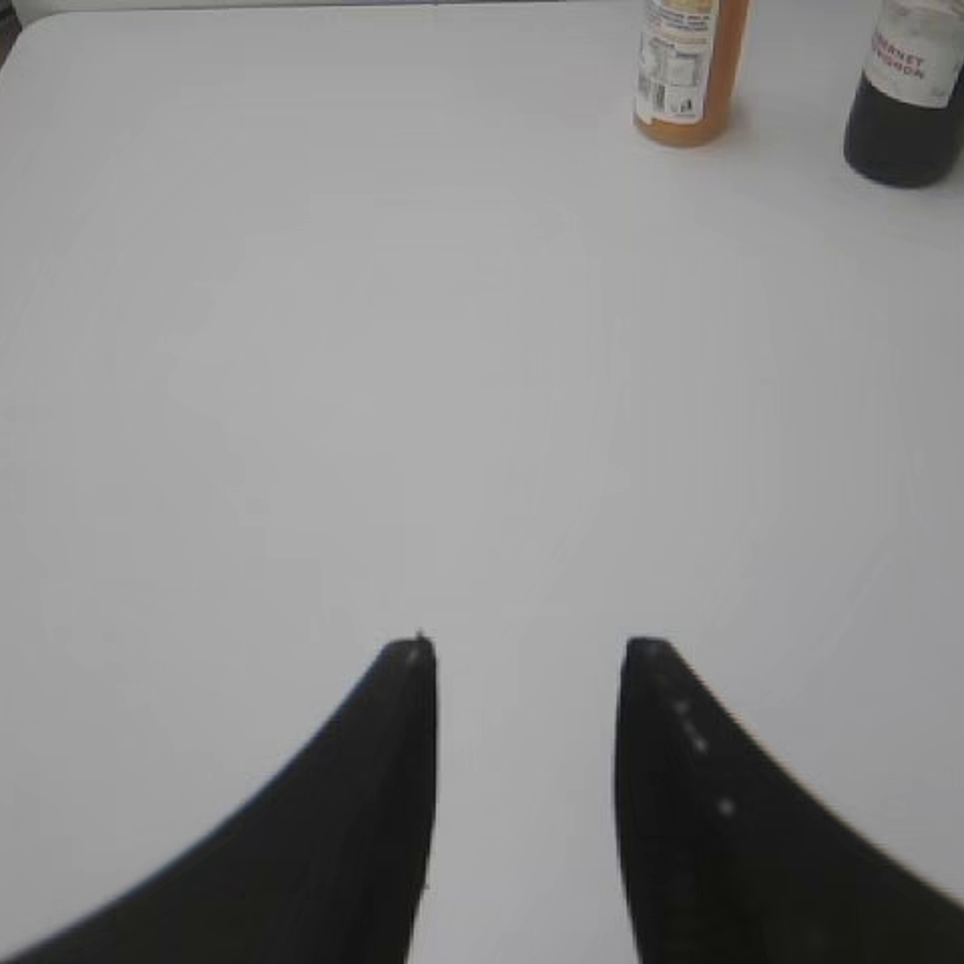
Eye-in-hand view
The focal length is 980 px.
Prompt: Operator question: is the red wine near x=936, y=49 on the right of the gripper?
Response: yep

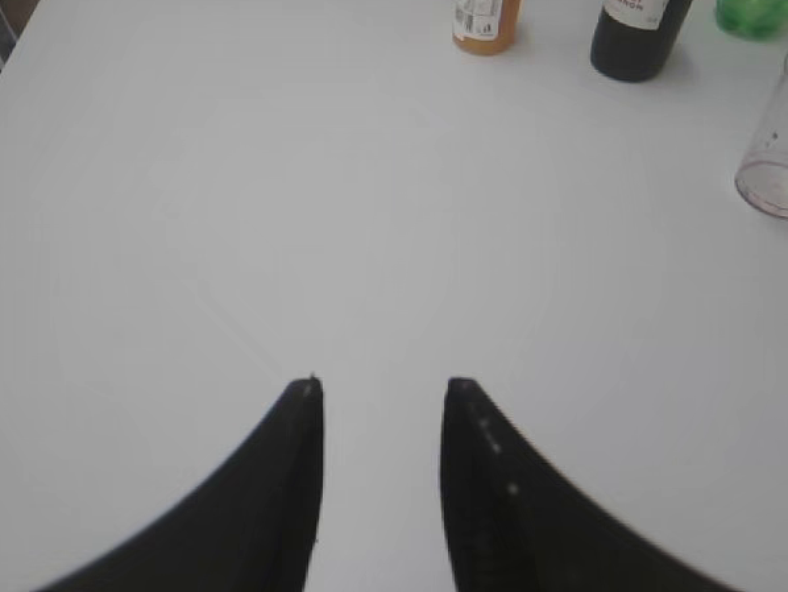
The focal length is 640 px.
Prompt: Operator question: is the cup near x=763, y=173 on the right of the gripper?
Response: yep

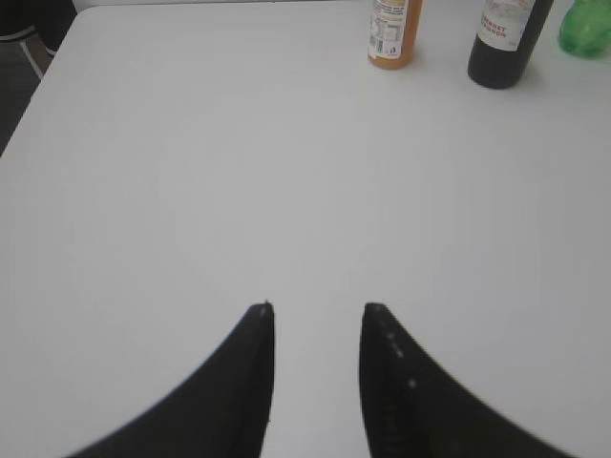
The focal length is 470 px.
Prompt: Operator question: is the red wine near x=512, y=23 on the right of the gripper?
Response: yep

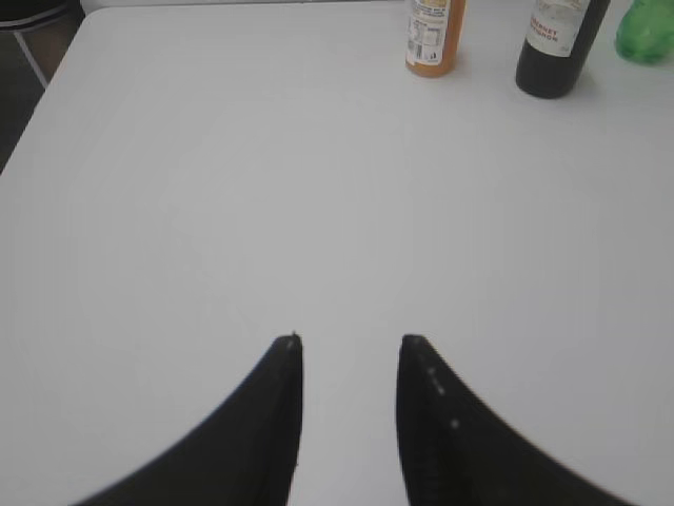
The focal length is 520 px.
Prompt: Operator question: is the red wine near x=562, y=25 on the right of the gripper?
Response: yep

